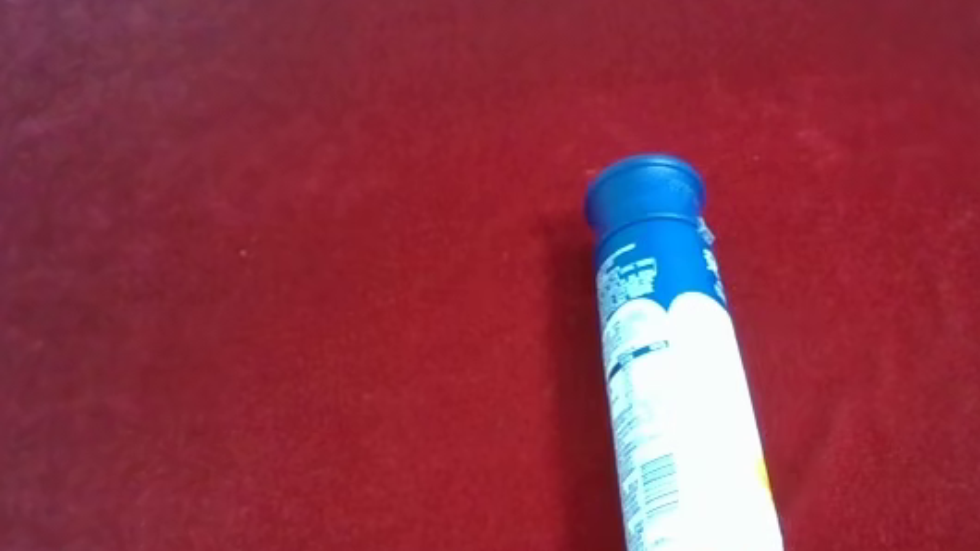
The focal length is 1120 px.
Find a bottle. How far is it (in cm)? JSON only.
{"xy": [675, 402], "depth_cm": 37.3}
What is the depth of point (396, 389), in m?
0.436
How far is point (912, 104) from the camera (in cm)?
51.5
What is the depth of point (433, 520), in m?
0.404
